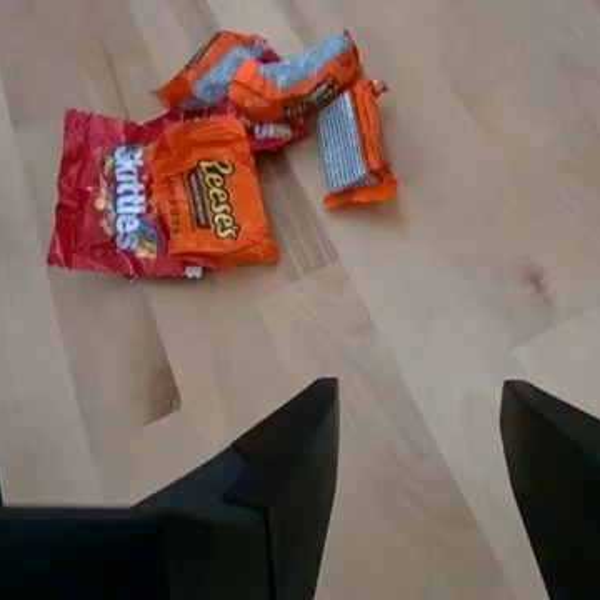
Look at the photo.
To approach the red candy pack at (109, 235) from the side facing the orange packet at (360, 177), do I come in from the left or right, in the camera view?
=> Right
Someone behind the camera has a finger on the orange packet at (360, 177). Should I tell them to slide it right or left to reach the orange pack at (205, 177)?
=> Left
If this camera image were flipped horizontally once, which side of the orange pack at (205, 177) would the red candy pack at (109, 235) be on: right or left?
=> Right
